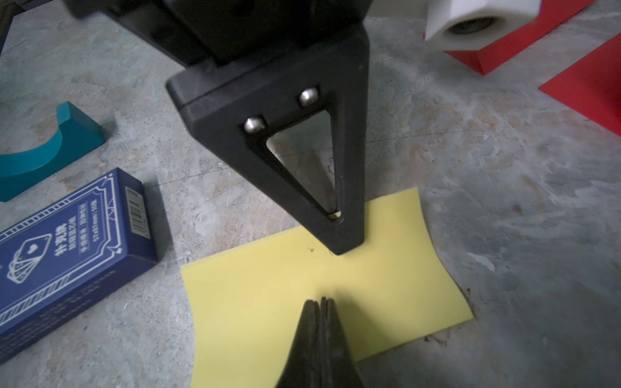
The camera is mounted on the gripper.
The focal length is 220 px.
- Work out how far the spot at pixel (104, 91) is from the camera's viewpoint.
A) 0.11 m
B) 0.40 m
C) 0.05 m
D) 0.21 m
- D) 0.21 m
- How far is the spot at pixel (277, 263) from where the picture was taken?
A) 0.07 m
B) 0.11 m
C) 0.05 m
- B) 0.11 m
- How much distance separates the camera from the spot at pixel (312, 306)?
A) 0.05 m
B) 0.09 m
- B) 0.09 m
- Measure how far the spot at pixel (409, 95) and the spot at pixel (352, 291) are from each other.
A) 0.06 m
B) 0.13 m
- B) 0.13 m
